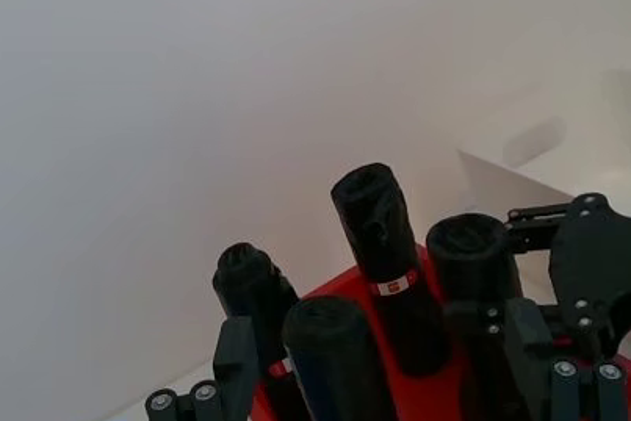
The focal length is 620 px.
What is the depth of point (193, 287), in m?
0.53
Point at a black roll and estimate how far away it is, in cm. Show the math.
Pixel: (329, 338)
Edges: (304, 394), (382, 366)
Apparent span = √((382 − 304)² + (394 − 366)²) = 83 px
Physical span ≈ 3.8 cm
Distance = focal length × physical span ÷ apparent span = 620 × 3.8 ÷ 83 = 28.4 cm
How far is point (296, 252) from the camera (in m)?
0.57
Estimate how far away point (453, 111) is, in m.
0.63
